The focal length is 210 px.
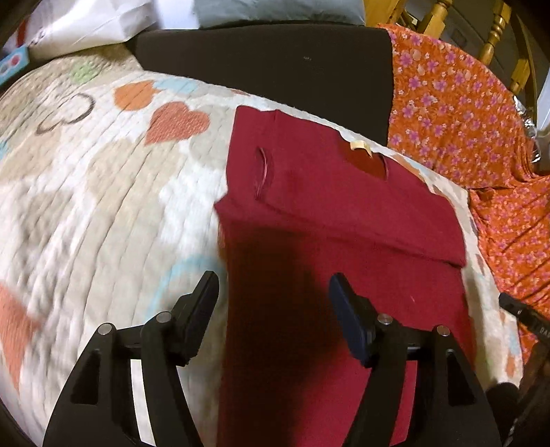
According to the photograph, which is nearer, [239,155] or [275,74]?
[239,155]

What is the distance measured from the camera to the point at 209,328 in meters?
0.139

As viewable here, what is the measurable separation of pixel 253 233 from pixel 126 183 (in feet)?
0.446

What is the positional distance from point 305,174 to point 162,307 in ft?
0.582

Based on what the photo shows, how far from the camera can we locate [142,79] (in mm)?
269

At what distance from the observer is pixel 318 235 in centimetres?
19.6

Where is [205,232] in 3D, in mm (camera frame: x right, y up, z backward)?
(-60, -8, -181)

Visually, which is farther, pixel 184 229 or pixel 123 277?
pixel 184 229

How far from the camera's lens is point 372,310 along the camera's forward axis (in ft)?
0.261

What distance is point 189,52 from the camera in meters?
0.315

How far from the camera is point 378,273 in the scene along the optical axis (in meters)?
0.196

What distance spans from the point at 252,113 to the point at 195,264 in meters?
0.207

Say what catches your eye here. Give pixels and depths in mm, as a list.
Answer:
- heart-print quilt [102, 206]: 150 mm
- black board [262, 60]: 336 mm
- folded maroon cotton shirt [311, 206]: 192 mm

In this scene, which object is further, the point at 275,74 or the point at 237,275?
the point at 275,74

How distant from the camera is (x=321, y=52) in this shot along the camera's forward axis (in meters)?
0.314

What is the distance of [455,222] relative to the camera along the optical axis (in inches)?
11.14

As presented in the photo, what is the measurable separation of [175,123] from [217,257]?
18.7 cm

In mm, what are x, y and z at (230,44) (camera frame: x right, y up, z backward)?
(-87, 357, -310)
